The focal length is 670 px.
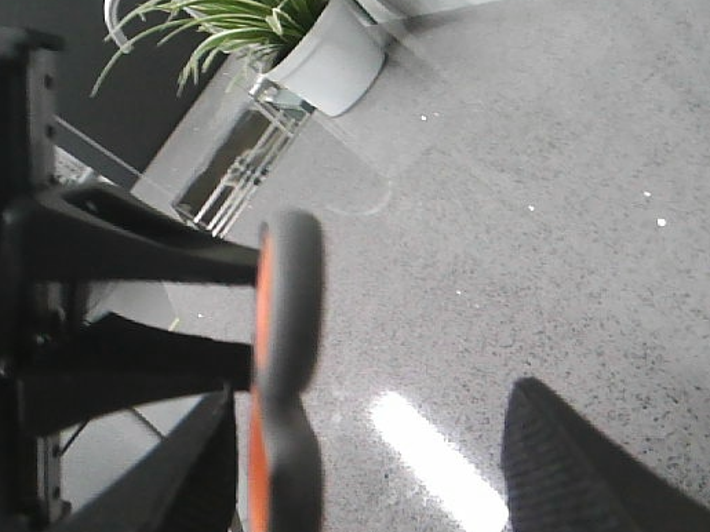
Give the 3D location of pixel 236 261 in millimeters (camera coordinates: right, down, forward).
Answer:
(-39, -2, 220)

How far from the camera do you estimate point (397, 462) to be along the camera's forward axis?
0.519 metres

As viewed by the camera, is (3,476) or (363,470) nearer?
(3,476)

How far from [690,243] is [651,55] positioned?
0.724 feet

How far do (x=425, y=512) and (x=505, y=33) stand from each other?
1.908ft

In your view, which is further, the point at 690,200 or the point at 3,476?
the point at 690,200

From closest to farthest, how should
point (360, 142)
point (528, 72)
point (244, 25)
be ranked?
point (528, 72) → point (360, 142) → point (244, 25)

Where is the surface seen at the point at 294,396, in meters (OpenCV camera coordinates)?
(-0.012, 0.026, 0.137)

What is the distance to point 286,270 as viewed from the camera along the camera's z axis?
0.136m

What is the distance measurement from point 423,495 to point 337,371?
0.660 feet

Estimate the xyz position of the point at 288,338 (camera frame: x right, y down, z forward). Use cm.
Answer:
(-1.3, 1.4, 13.3)

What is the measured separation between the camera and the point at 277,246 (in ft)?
0.455

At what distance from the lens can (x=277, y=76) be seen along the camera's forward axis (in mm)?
1094

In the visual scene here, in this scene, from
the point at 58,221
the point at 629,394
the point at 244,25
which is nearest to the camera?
the point at 58,221

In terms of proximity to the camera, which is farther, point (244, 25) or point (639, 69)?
point (244, 25)

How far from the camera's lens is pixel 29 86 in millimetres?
202

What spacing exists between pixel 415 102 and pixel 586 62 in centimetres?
30.1

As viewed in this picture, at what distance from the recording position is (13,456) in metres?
0.231

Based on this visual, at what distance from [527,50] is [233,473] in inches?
28.48

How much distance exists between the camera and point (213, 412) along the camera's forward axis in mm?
105

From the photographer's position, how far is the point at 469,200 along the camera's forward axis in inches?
25.85

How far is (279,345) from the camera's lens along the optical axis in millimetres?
133

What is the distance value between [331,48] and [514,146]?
497 millimetres
